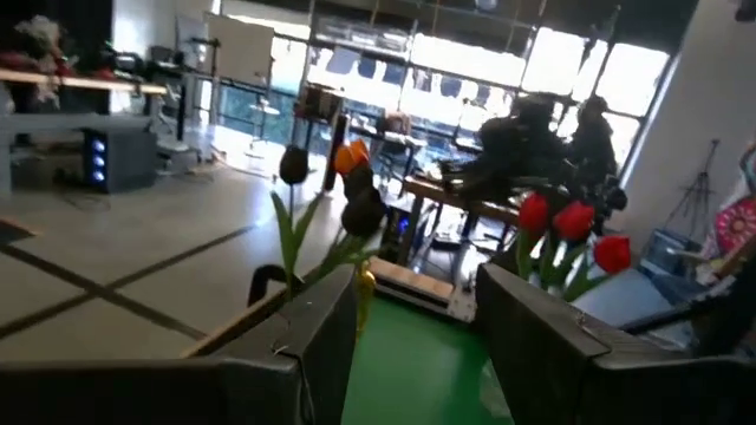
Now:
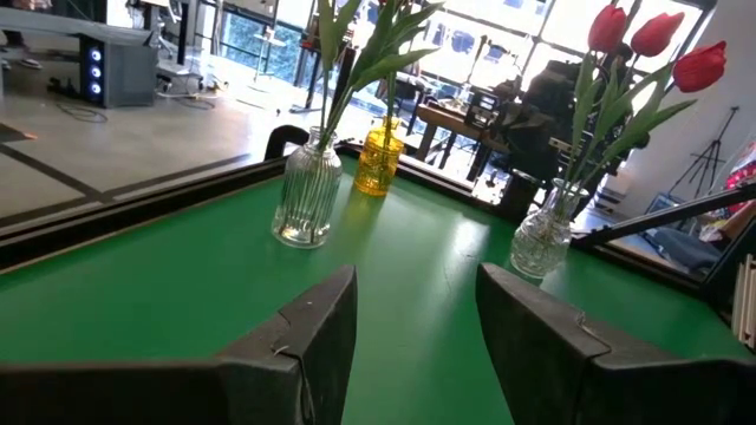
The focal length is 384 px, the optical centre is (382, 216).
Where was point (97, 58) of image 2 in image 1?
[100, 148]
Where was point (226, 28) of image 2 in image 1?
[222, 101]
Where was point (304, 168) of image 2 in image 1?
hidden
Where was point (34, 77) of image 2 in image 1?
[41, 170]
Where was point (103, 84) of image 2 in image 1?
[106, 171]
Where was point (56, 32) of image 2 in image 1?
[62, 129]
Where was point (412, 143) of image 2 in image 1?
[405, 208]
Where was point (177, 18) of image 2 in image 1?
[177, 96]
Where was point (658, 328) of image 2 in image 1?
out of view
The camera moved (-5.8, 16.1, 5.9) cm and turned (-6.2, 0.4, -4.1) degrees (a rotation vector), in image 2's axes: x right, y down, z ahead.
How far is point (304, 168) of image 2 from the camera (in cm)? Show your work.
In image 1: hidden, so can't triangulate
Estimated depth ≈ 39.5 cm
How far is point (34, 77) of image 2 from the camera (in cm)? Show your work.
In image 1: (41, 170)
Lens distortion: small
Corrected for the turn = (41, 170) rotated by (6.2, -0.4, 4.1) degrees = (34, 101)
Shift in y = 101 - 77 = 24 px
Pixels from centre = 101 - 216 = -115 px
Depth = (focal length · move down - pixels from centre · move ahead) / shift = (384 · 16.1 - (-115) · 5.9) / 24 = (6182.4 - (-678.5)) / 24 = 6860.9 / 24 = 285.9 cm
